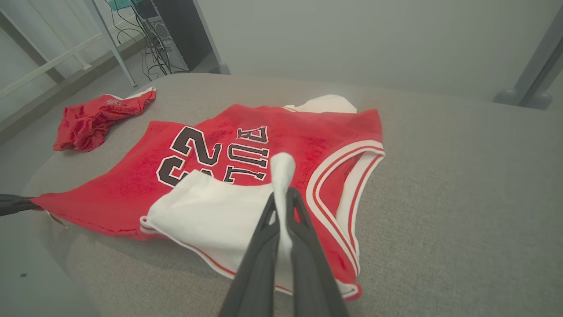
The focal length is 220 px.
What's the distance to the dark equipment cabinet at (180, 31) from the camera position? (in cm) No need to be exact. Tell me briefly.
Roughly 115 cm.
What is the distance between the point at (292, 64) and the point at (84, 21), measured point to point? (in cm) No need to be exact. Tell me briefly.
178 cm
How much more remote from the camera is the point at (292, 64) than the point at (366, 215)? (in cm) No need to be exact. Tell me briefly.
50 cm farther.
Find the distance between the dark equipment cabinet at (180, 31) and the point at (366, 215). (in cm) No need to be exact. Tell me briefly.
Somewhere around 134 cm.
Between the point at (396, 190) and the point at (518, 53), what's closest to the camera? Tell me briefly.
Pretty sure it's the point at (396, 190).
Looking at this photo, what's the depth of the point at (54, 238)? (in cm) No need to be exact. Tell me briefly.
Approximately 33 cm.
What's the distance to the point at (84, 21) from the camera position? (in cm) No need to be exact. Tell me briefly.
I'd estimate 150 cm.
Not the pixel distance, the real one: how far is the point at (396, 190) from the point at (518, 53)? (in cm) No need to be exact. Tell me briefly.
Estimated: 50 cm.
